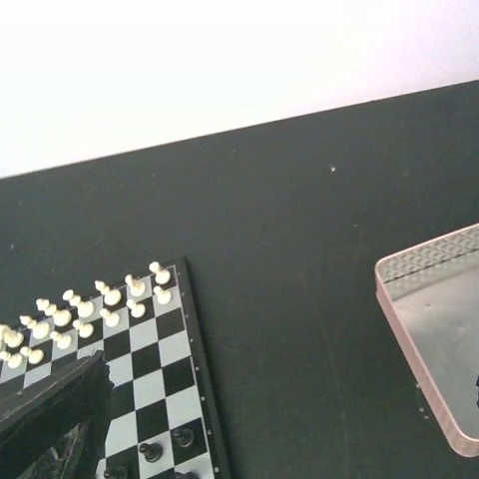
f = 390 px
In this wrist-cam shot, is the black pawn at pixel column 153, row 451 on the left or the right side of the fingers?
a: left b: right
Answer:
a
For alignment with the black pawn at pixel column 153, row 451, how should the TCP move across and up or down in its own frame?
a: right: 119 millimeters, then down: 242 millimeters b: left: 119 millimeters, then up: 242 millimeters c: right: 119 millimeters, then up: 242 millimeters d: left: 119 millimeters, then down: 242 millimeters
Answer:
d
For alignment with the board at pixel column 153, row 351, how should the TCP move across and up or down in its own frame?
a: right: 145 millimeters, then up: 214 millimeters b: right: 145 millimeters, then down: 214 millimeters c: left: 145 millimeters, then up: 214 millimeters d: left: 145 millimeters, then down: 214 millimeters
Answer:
d
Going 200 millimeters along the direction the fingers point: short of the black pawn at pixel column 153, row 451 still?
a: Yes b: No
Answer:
b
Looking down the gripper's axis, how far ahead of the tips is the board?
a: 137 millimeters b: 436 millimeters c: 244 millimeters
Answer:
c
